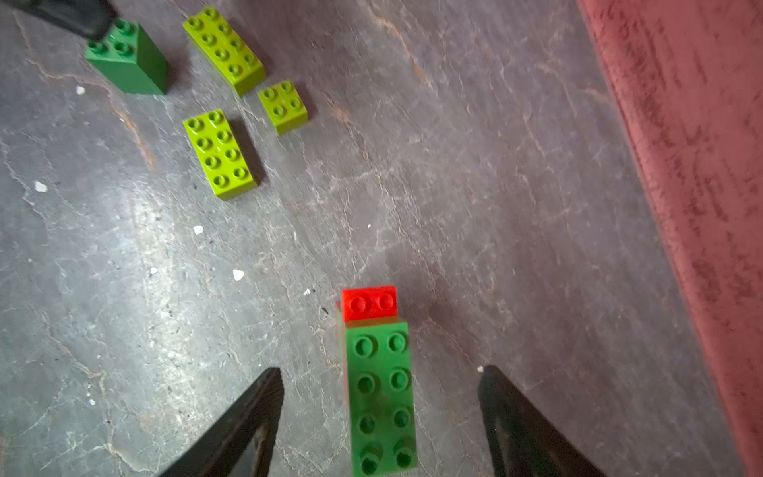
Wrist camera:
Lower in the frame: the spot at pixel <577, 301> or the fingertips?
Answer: the fingertips
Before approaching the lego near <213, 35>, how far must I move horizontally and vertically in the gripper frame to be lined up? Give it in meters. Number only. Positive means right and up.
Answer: [-0.143, 0.126]
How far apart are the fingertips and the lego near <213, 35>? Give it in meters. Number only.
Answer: 0.284
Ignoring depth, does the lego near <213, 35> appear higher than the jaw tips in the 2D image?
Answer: yes
